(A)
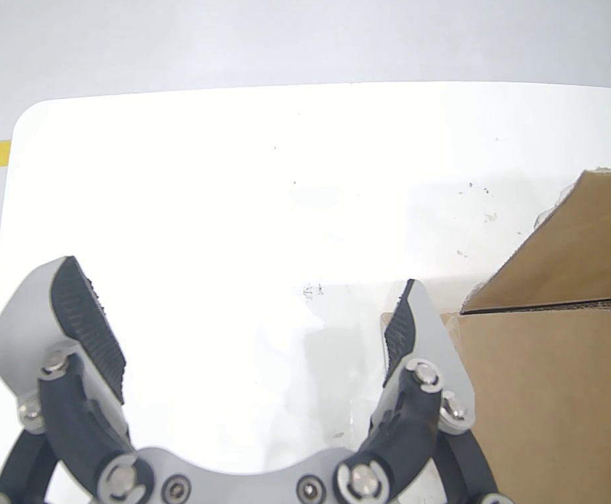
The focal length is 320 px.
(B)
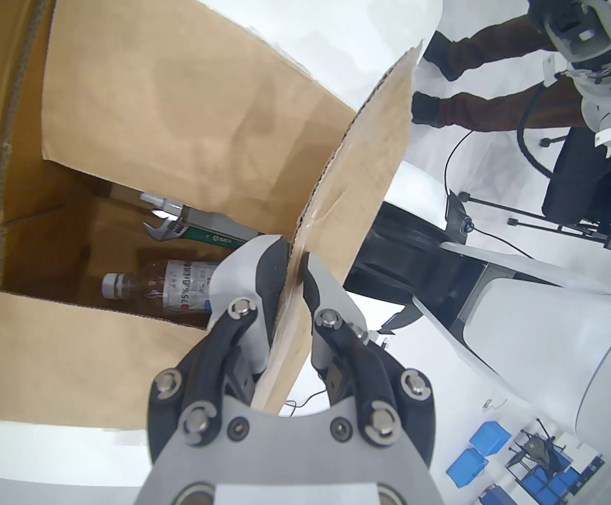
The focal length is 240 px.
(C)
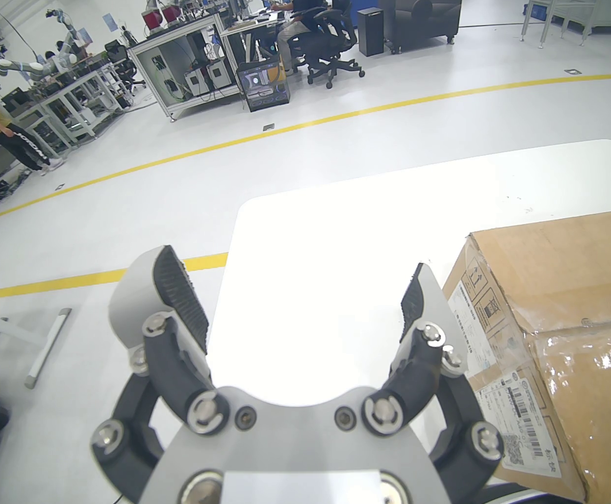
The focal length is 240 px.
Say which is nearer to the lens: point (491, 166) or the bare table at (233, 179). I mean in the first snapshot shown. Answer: bare table at (233, 179)
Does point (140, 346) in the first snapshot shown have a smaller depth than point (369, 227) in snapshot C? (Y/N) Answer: Y.
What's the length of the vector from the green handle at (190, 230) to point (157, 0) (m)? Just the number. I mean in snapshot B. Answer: 0.202
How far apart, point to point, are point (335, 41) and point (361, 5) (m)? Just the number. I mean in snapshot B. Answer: 0.059
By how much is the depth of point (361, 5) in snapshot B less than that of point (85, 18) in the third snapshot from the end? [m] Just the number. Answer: 0.196
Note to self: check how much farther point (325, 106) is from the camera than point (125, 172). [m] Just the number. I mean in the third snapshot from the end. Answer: 0.072
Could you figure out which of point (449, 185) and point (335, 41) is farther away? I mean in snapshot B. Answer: point (449, 185)
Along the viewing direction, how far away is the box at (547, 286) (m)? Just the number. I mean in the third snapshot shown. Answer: 0.211
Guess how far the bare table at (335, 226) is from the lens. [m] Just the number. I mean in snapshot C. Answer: 0.516
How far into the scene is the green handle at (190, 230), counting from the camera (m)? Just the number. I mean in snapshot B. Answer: 0.277
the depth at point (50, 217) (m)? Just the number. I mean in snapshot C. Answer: 2.168
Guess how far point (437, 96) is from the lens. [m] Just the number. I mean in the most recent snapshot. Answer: 1.963
